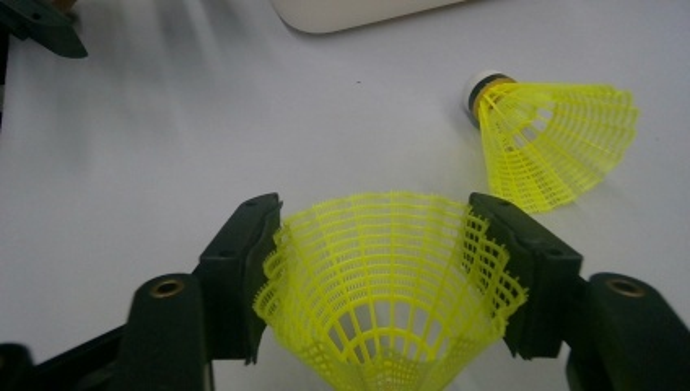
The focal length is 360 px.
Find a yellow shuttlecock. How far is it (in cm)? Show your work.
Pixel: (539, 160)
Edge pixels: (538, 210), (553, 83)
Size in pixels = sqrt((553 - 538)^2 + (210 - 83)^2) = 128 px
Physical size: about 6.0 cm
Depth = focal length * physical size / size in pixels = 360 * 6.0 / 128 = 16.9 cm
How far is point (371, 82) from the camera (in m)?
0.23
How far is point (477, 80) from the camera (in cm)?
19.0
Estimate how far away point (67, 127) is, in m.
0.20
